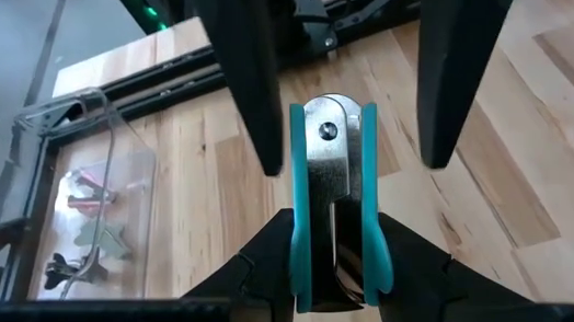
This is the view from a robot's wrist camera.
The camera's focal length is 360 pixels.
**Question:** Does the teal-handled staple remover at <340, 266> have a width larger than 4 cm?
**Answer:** No

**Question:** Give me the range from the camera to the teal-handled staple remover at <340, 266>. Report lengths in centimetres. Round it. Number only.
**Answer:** 9

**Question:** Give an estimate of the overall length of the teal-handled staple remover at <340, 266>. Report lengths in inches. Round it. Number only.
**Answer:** 2

